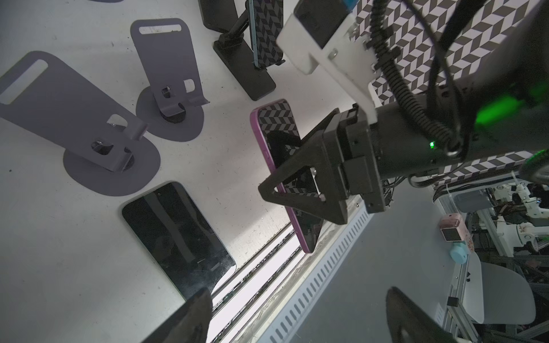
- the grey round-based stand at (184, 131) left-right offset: Left by 16.3cm
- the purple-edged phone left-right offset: Left by 1.7cm
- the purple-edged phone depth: 17.6cm
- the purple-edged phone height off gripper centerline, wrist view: Up by 5.9cm
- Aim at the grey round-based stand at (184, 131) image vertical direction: Up
